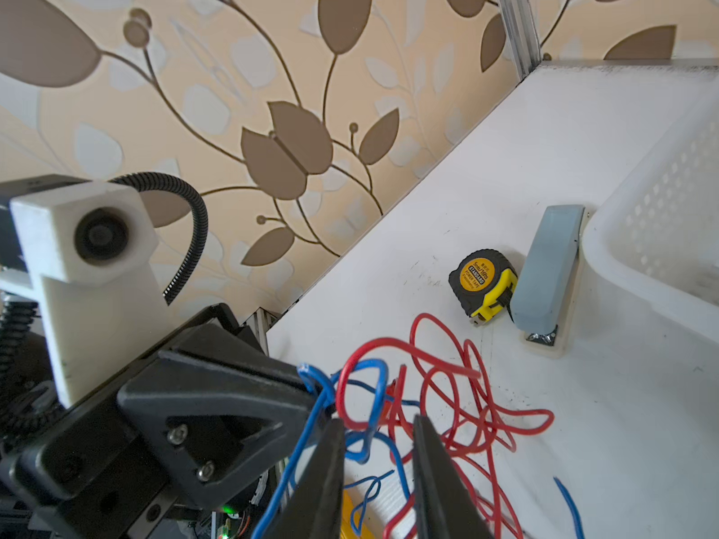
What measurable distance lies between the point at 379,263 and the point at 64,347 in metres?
0.412

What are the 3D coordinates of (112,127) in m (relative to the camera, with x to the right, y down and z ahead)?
(-0.342, -0.185, 0.438)

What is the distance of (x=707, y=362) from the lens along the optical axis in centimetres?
21.3

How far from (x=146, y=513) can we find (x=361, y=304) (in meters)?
0.356

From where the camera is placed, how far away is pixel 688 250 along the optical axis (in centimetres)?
23.8

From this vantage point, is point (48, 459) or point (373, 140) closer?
point (48, 459)

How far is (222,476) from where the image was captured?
0.138 metres

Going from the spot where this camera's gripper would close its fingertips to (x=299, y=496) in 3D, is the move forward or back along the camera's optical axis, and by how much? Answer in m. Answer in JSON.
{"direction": "back", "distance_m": 0.030}

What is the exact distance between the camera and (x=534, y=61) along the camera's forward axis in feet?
1.856

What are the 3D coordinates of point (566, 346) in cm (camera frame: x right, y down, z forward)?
(19.7, 6.8, 27.6)

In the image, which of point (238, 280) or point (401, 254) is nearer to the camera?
point (401, 254)

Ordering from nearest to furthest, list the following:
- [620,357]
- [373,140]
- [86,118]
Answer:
[620,357], [86,118], [373,140]

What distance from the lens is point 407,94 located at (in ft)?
1.800

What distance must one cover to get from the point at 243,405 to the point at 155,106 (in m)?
0.483

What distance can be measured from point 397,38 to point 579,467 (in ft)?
1.928

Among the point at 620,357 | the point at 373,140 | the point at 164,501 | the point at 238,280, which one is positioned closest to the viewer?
the point at 164,501

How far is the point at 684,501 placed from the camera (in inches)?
7.46

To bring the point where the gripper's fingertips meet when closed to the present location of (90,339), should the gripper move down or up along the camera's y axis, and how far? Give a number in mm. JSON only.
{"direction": "up", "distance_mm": 22}

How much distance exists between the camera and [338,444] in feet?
0.265

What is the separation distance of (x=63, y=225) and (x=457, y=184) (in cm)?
48.3

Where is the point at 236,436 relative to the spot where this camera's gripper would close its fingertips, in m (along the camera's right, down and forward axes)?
(-0.063, 0.027, 0.055)

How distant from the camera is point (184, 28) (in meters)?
0.411

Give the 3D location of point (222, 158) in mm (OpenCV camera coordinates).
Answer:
(-220, -169, 501)

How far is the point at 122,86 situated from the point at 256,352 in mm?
472

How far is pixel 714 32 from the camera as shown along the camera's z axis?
0.333 m

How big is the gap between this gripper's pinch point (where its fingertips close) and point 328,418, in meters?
0.029

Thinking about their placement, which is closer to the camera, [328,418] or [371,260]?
[328,418]
